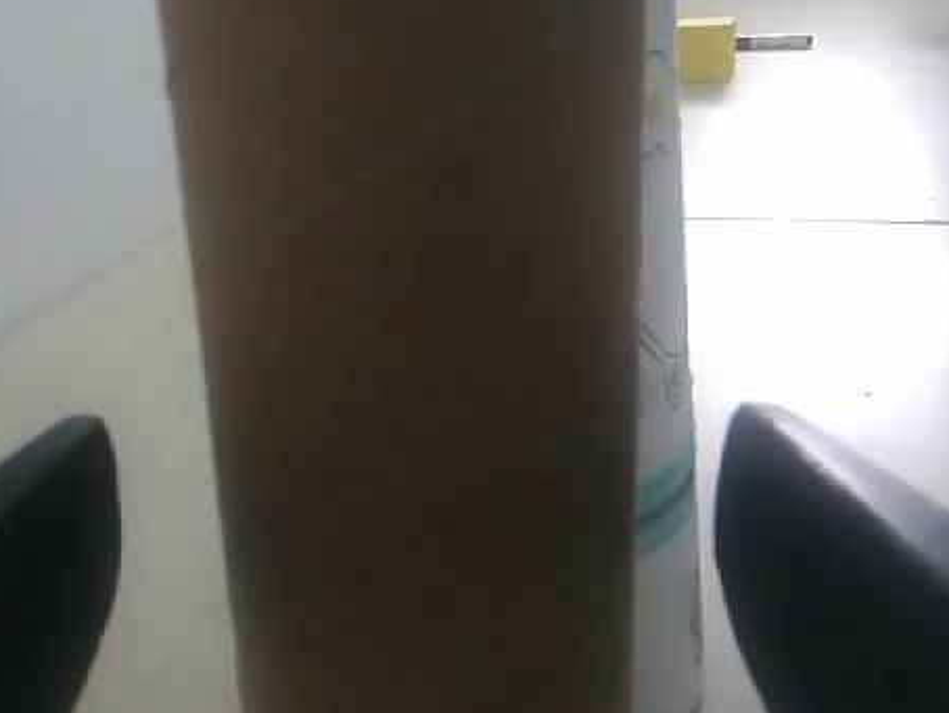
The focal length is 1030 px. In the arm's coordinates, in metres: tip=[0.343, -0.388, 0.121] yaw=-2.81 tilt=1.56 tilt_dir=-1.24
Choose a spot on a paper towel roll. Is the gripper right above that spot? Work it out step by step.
Paper towel roll: at (665, 688)
Where the gripper would land: below the picture
Offset right in the picture: about 0.051 m
Offset up in the picture: about 0.114 m
Picture right, in the arm's axes = (cos(yaw), sin(yaw)) = (cos(-2.81), sin(-2.81)) = (-0.946, -0.326)
Picture up, in the arm's axes = (-sin(yaw), cos(yaw)) = (0.326, -0.946)
Move = offset right * picture right + offset up * picture up = 0.051 * (-0.946, -0.326) + 0.114 * (0.326, -0.946) = (-0.011, -0.124) m
Target = tip + move = (0.343, -0.388) + (-0.011, -0.124) = (0.332, -0.512) m
Length of the move = sqrt((-0.011)^2 + (-0.124)^2) = 0.124 m
Lined up (within 0.02 m)? 0.124 >= 0.02, so no
